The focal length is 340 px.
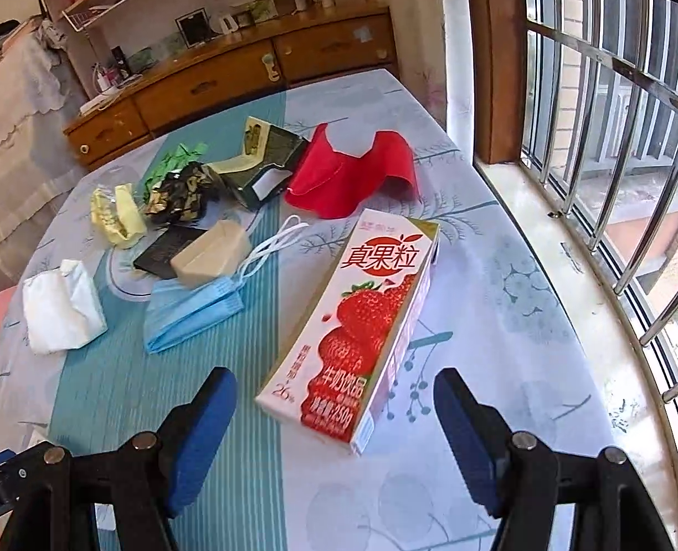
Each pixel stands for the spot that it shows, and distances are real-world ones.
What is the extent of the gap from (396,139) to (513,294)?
182 millimetres

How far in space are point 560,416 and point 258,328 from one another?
0.204 meters

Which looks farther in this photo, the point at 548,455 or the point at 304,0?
the point at 304,0

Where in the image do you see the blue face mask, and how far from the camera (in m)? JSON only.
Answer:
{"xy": [196, 312], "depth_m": 0.229}

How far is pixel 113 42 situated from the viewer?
1053mm

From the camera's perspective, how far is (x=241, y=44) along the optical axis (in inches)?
32.69

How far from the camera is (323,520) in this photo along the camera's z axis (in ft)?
0.480

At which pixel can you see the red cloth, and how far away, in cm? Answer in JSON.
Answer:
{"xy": [352, 173], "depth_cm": 29.8}

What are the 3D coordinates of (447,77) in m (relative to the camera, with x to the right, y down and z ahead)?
(0.240, -0.435, 0.634)

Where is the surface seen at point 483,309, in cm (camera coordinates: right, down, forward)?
(9.7, 2.3, 21.3)

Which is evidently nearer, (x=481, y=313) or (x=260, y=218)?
(x=481, y=313)

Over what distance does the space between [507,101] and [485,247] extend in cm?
74.7

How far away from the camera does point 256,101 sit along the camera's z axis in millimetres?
548

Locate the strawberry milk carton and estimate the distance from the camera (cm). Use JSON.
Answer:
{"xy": [363, 334], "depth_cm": 17.2}

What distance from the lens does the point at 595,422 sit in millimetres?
146

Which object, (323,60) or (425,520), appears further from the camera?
(323,60)

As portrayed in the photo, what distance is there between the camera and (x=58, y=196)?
1.020 metres

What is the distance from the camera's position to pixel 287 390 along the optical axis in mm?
159

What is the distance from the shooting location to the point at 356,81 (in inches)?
20.02

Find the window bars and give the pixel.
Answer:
(640,162)

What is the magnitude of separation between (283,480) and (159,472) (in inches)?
4.55
